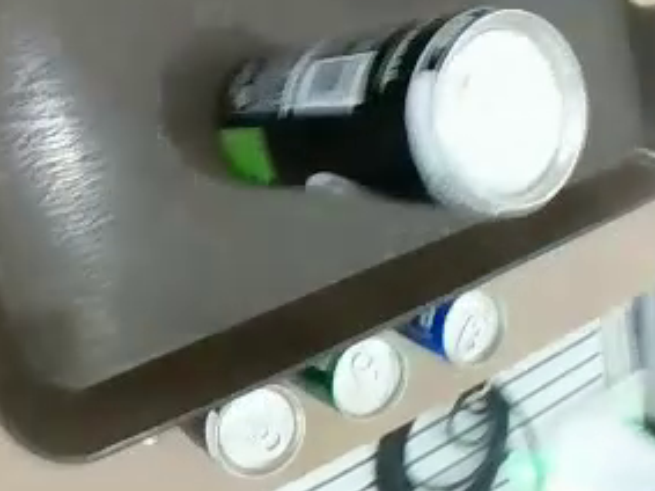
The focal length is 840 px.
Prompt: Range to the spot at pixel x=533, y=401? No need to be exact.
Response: 94 centimetres.

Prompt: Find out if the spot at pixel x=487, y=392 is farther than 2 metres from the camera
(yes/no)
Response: No.

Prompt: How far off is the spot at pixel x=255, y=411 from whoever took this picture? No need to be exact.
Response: 44 centimetres.

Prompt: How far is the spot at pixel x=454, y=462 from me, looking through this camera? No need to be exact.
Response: 89 centimetres.

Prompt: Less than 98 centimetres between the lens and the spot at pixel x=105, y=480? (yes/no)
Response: Yes.

